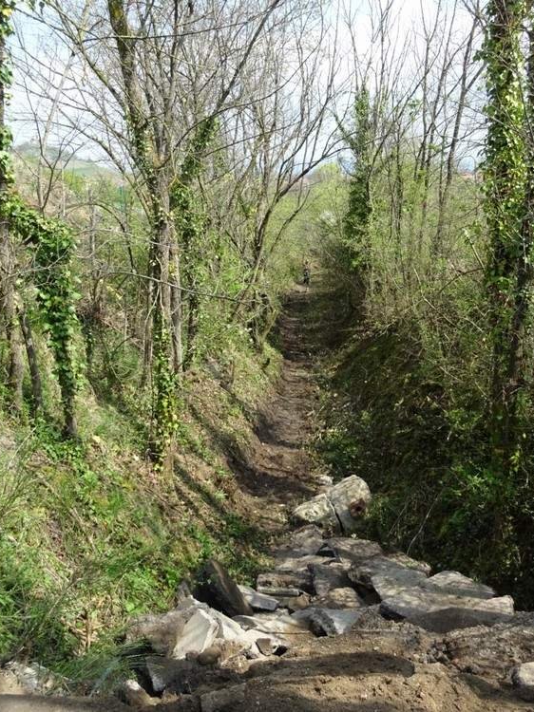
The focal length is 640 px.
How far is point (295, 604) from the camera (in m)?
7.211
